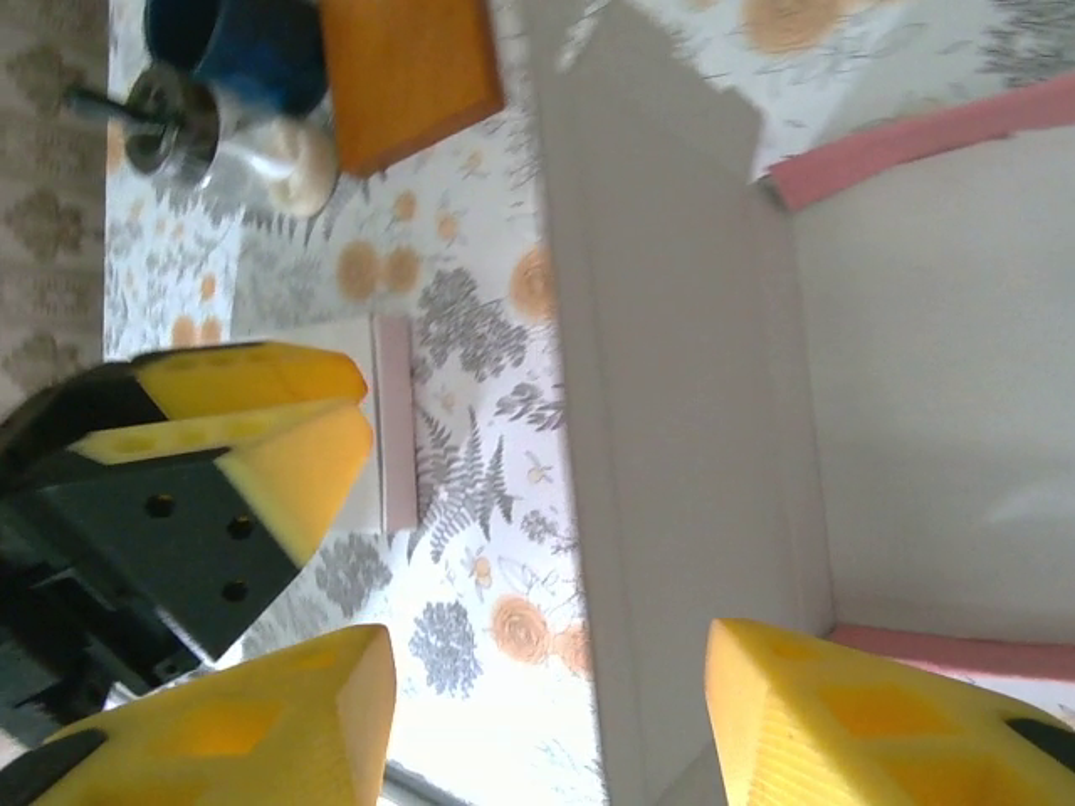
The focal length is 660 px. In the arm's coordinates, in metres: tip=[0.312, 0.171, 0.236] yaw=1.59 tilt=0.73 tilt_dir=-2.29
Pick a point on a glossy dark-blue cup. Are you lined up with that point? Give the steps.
Glossy dark-blue cup: pixel (259, 49)
Where the gripper would land, going straight down: (832, 493)
Offset right in the image ≈ -0.301 m
Offset up in the image ≈ 0.261 m
Image right, in the arm's axes = (cos(yaw), sin(yaw)) = (cos(1.59), sin(1.59)) = (-0.019, 1.000)
Image up, in the arm's axes = (-sin(yaw), cos(yaw)) = (-1.000, -0.019)
Move = offset right × image right + offset up × image up = -0.301 × (-0.019, 1.000) + 0.261 × (-1.000, -0.019) = (-0.255, -0.306) m
New position = tip + move = (0.312, 0.171) + (-0.255, -0.306) = (0.057, -0.135) m
Distance to move = √((-0.255)² + (-0.306)²) = 0.398 m
Lined up (within 0.02 m)? 0.398 ≥ 0.02, so no
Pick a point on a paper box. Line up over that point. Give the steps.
Paper box: pixel (823, 395)
Where the gripper would land, going straight down: (832, 493)
Offset right in the image ≈ -0.002 m
Offset up in the image ≈ 0.042 m
Image right, in the arm's axes = (cos(yaw), sin(yaw)) = (cos(1.59), sin(1.59)) = (-0.019, 1.000)
Image up, in the arm's axes = (-sin(yaw), cos(yaw)) = (-1.000, -0.019)
Move = offset right × image right + offset up × image up = -0.002 × (-0.019, 1.000) + 0.042 × (-1.000, -0.019) = (-0.042, -0.003) m
New position = tip + move = (0.312, 0.171) + (-0.042, -0.003) = (0.270, 0.168) m
Distance to move = √((-0.042)² + (-0.003)²) = 0.042 m
Lined up to begin with (within 0.02 m)? 0.042 ≥ 0.02, so no
